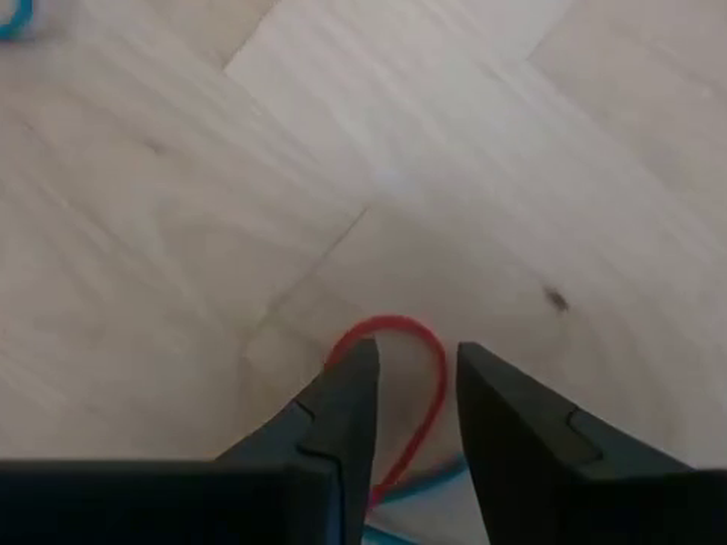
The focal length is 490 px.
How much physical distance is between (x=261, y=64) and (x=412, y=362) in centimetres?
7.9

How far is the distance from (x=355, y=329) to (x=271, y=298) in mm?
21

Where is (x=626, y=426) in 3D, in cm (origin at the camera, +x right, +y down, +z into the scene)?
(6.2, 3.6, 11.3)

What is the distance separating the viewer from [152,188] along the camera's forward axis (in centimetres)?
11.9

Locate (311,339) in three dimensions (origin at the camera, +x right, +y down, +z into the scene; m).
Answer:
(-0.012, 0.016, 0.118)

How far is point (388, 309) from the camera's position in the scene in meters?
0.116

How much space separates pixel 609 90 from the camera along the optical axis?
0.357 feet

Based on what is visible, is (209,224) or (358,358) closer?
(358,358)

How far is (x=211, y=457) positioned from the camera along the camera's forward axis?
12.2 centimetres

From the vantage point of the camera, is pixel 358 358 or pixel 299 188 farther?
pixel 299 188

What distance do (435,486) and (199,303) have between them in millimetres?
72

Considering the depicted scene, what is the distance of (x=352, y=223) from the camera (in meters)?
0.116

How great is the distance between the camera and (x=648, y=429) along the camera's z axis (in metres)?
0.112

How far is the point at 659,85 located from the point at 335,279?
3.36 inches

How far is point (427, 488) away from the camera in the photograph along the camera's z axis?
0.117 m

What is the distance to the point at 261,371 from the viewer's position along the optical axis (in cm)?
12.0
